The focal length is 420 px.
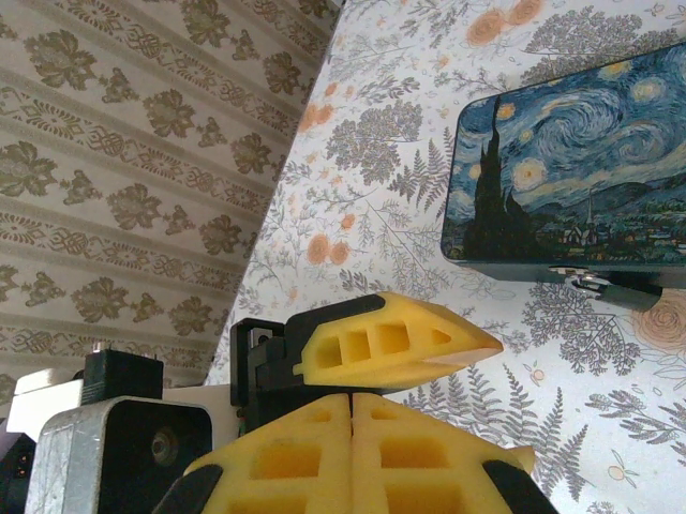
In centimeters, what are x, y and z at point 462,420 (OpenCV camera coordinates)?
(9.6, 13.5, 34.2)

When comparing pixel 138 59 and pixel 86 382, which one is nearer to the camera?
pixel 86 382

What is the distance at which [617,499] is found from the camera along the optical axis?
26.0 cm

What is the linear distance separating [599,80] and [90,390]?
1.004 feet

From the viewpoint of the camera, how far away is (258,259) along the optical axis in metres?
0.617

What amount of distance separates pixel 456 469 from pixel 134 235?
2.057ft

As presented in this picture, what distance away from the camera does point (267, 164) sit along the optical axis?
2.317 ft

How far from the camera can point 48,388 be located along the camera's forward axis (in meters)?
0.115

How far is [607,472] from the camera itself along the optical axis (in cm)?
26.6

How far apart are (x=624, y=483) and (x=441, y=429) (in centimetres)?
26.9

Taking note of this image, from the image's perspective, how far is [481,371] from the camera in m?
0.342

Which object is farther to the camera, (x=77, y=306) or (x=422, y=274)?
(x=77, y=306)

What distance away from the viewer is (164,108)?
58.5cm

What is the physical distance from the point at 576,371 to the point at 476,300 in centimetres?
9.4

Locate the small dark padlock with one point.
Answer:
[616, 287]

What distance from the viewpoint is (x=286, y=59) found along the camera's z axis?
684mm

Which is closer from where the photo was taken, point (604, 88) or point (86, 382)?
point (86, 382)

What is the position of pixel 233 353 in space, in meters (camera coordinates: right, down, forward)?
(-0.046, 0.040, 0.170)
